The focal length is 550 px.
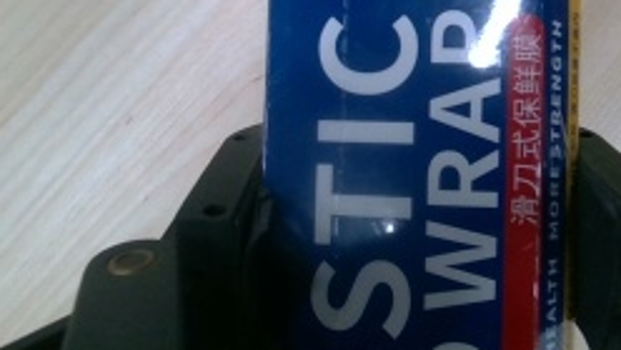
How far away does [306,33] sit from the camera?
0.267 ft

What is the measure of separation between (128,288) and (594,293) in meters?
0.06

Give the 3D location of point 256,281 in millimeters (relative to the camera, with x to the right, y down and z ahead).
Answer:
(-8, 15, 81)

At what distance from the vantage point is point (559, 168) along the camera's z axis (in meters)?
0.08

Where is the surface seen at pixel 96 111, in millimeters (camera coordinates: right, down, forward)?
(-72, -22, 190)

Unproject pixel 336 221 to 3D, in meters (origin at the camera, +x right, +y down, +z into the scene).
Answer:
(0.004, 0.007, 0.082)

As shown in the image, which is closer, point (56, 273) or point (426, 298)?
point (426, 298)

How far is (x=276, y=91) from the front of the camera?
0.274 ft

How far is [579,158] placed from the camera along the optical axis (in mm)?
83

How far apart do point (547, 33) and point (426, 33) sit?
0.02 m

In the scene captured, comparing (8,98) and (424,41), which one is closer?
(424,41)

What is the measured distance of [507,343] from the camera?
77mm

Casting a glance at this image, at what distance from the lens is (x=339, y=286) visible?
0.08 metres

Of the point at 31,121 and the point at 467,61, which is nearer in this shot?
the point at 467,61

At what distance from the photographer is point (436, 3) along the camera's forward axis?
0.08 metres

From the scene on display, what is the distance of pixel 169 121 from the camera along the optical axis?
19.1cm

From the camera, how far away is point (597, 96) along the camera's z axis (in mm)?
199

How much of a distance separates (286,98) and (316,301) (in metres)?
0.03

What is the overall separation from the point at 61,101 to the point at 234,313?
0.14 metres
